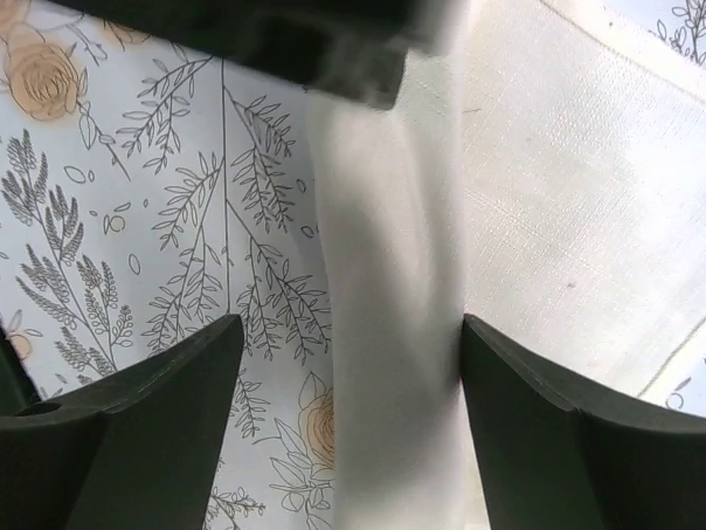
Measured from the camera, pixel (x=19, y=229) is 18 centimeters away.
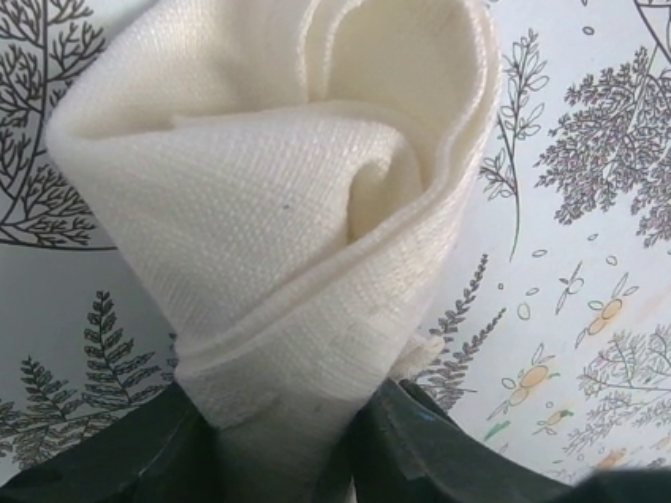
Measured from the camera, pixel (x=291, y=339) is 10 centimeters away.
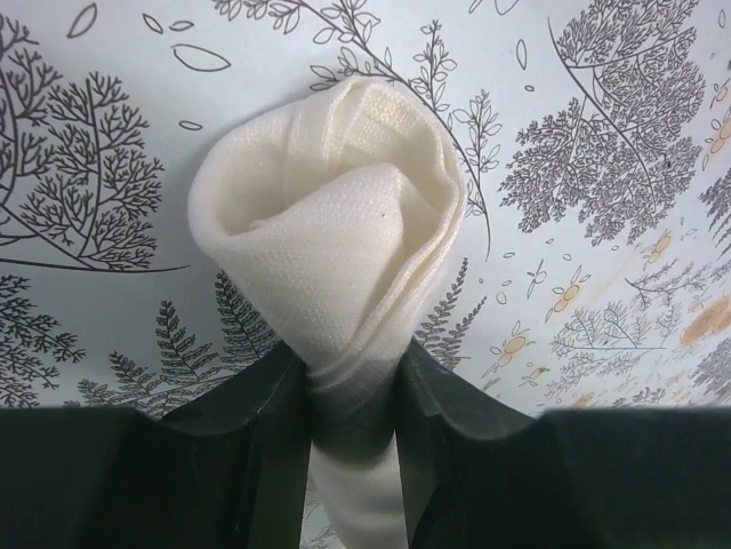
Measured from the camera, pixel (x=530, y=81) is 13 centimeters away.
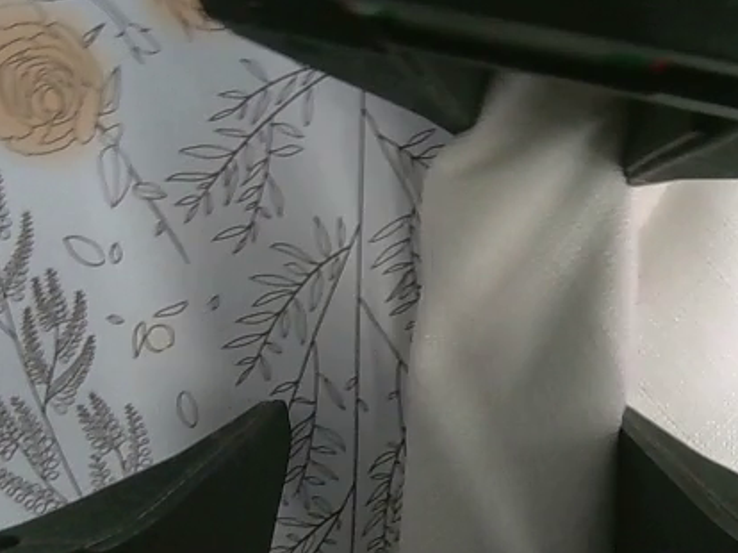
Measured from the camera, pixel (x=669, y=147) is 9 centimeters away.
